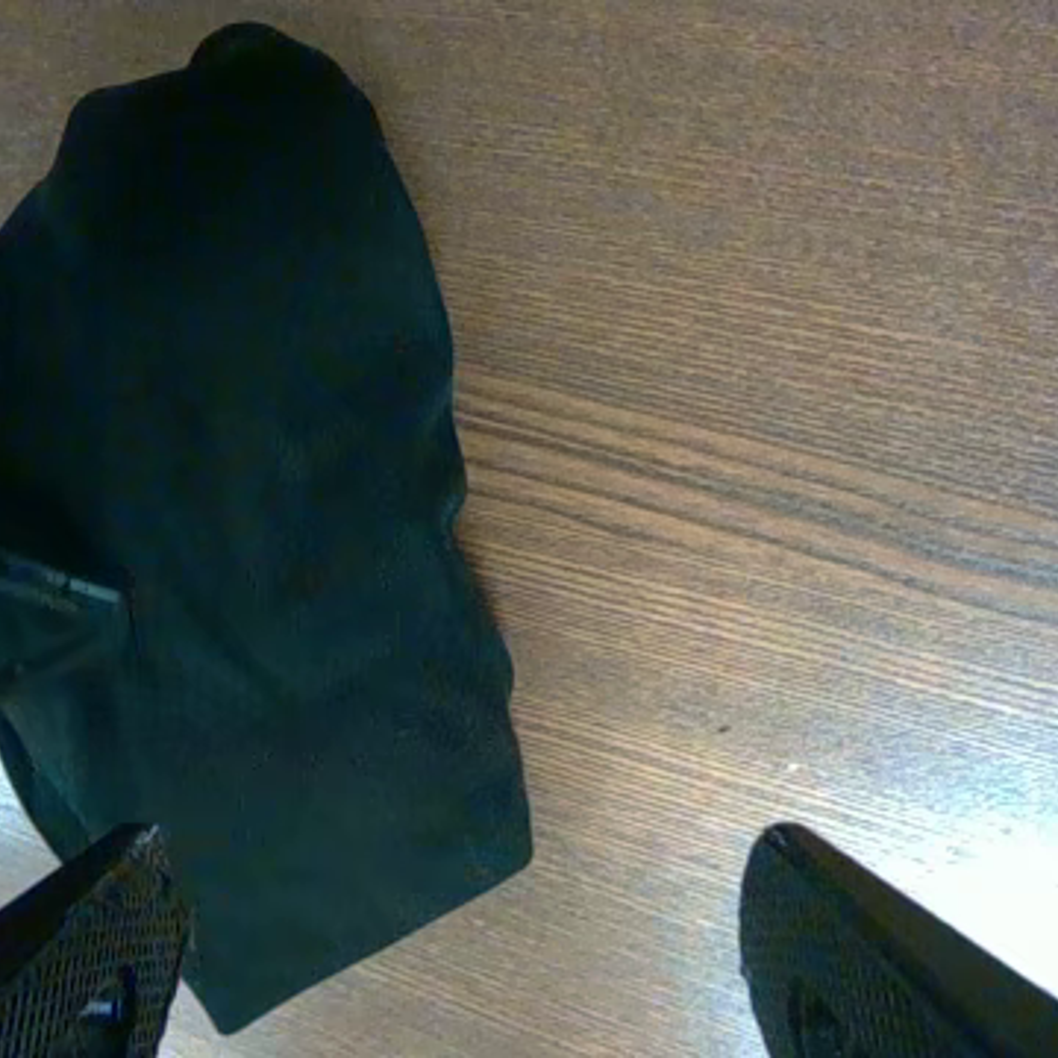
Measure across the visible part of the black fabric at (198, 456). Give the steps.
Physical size: about 25.8 cm
Edges: (74, 116), (377, 947)
Apparent size = sqrt((377 - 74)^2 + (947 - 116)^2) = 885 px
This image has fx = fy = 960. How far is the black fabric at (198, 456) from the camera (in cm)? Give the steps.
Distance from the camera = focal length * physical size / apparent size = 960 * 25.8 / 885 = 28.0 cm
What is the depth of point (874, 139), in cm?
26.1
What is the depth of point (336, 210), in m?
0.268
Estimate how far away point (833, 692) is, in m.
0.278
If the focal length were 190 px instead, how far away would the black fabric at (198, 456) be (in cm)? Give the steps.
Distance from the camera = focal length * physical size / apparent size = 190 * 25.8 / 885 = 5.5 cm
